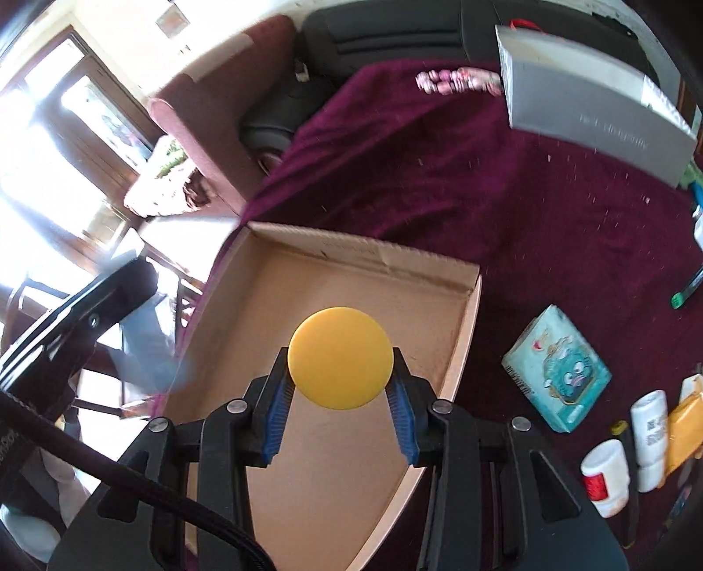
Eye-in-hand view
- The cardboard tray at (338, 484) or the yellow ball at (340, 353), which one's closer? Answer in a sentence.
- That would be the yellow ball.
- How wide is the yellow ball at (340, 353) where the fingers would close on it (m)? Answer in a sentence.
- I'd say 0.038 m.
